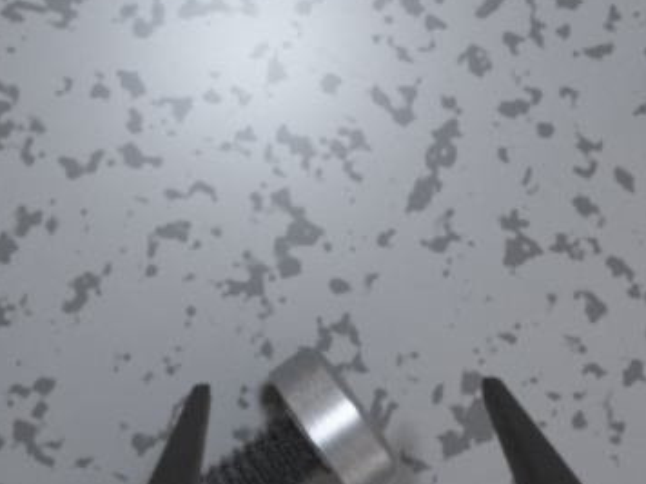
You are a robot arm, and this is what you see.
Determine whether pixel (x=530, y=245) is positioned at a distance of less than 600 mm from the camera. Reply YES or NO.
YES.
Tell me how far into the scene pixel (x=519, y=124) sits, measured from the camera. (Unit: mm)
246 mm.
Can you tell how far pixel (x=80, y=29) is from the camera (mm)?
229 mm.
From this vantage point, how far off is pixel (x=470, y=67) (mm)?
244 mm.
Determine whether pixel (x=269, y=252) is positioned at a distance of less than 500 mm from the camera. Reply YES or NO.
YES.
Please tell me the depth of pixel (x=557, y=263) as seen from the camera. (Unit: mm)
246 mm.
Range to pixel (x=329, y=174) (mm)?
238 mm.
